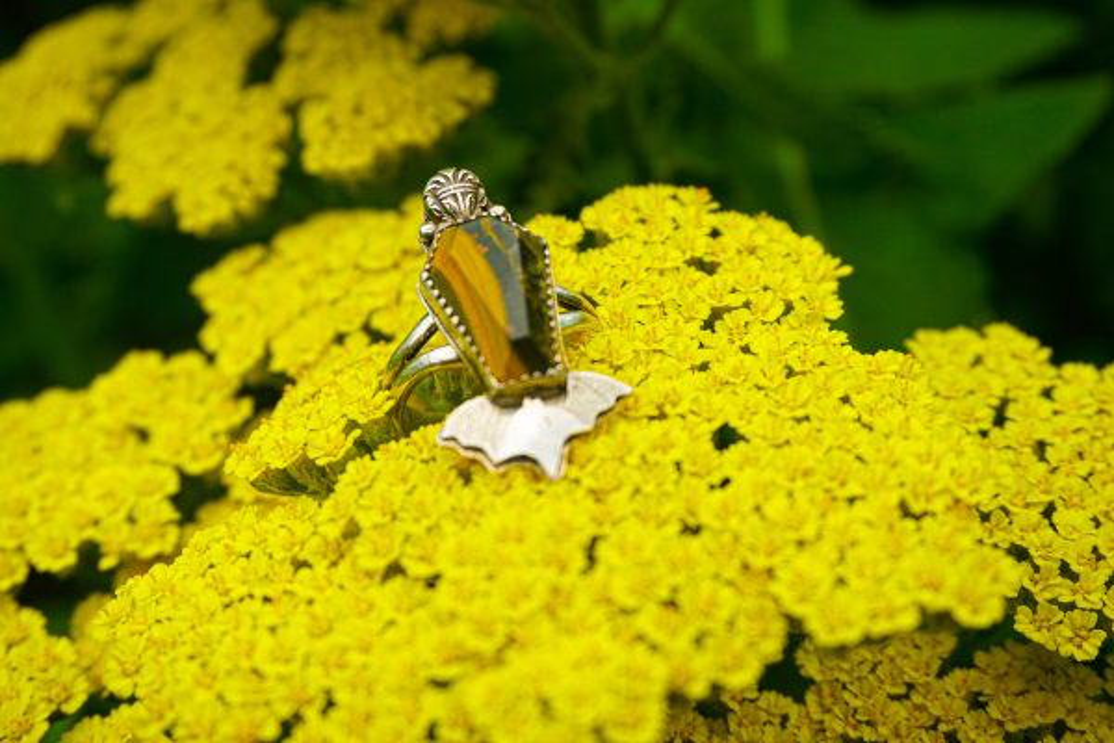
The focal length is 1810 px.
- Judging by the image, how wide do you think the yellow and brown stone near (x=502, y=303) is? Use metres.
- I'd say 0.011m.
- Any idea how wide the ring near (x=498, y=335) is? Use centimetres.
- Approximately 2.1cm.
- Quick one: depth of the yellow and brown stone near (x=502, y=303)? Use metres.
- Maybe 0.167m.
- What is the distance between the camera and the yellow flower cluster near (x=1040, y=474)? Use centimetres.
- 18.2cm or so.
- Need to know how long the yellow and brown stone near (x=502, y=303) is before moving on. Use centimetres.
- About 1.8cm, I think.
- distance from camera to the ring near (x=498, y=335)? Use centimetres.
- Approximately 16.6cm.
